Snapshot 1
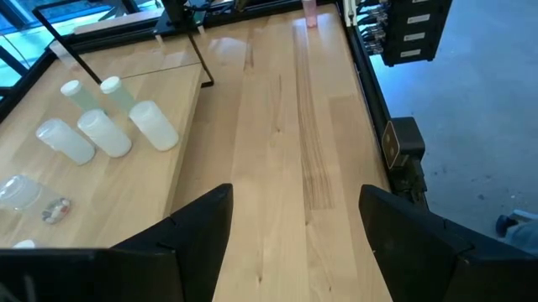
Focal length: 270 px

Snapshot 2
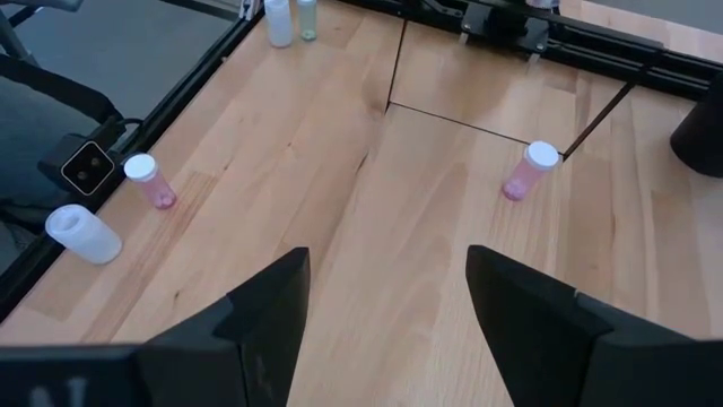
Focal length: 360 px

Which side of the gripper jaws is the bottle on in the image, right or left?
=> Left
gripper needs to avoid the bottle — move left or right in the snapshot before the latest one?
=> Right
